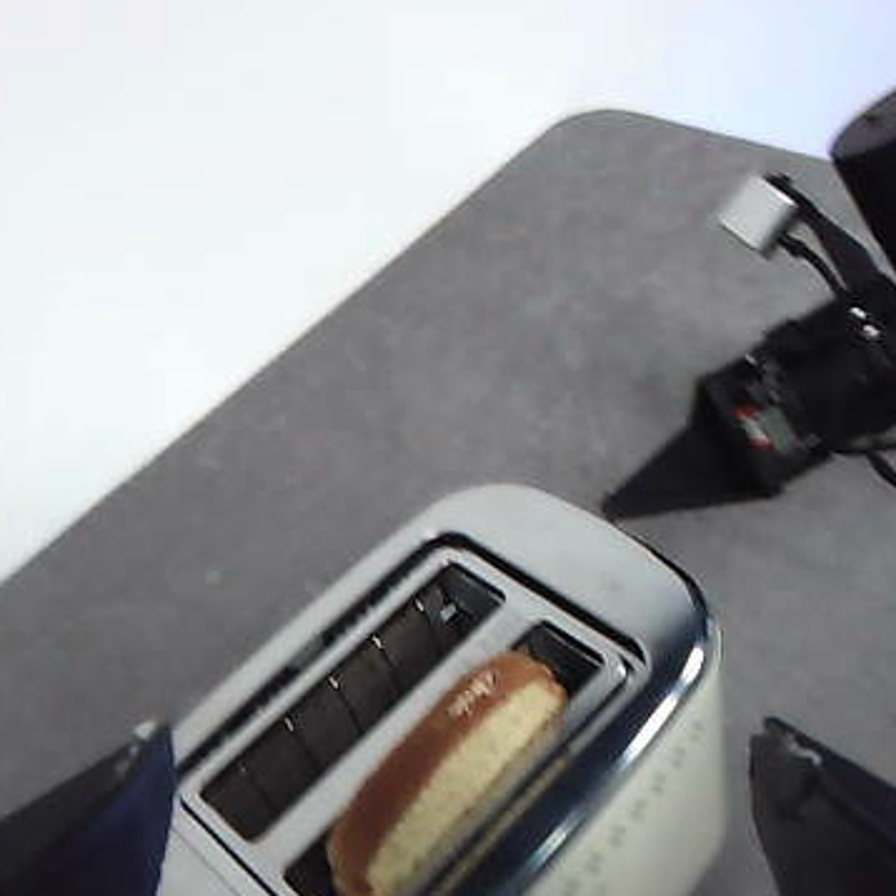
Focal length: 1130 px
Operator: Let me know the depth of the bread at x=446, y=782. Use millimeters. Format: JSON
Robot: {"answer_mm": 377}
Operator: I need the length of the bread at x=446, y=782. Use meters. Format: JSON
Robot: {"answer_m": 0.107}
